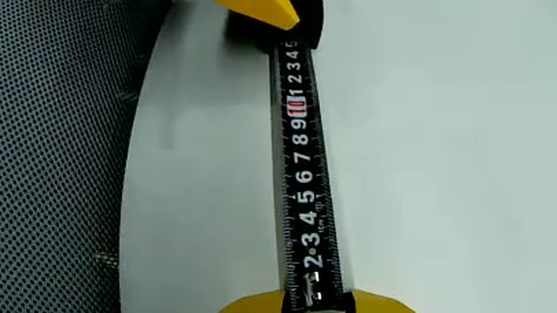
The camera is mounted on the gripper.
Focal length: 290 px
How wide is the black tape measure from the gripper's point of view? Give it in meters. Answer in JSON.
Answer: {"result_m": 0.022}
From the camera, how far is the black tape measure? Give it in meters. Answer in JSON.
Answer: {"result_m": 0.108}
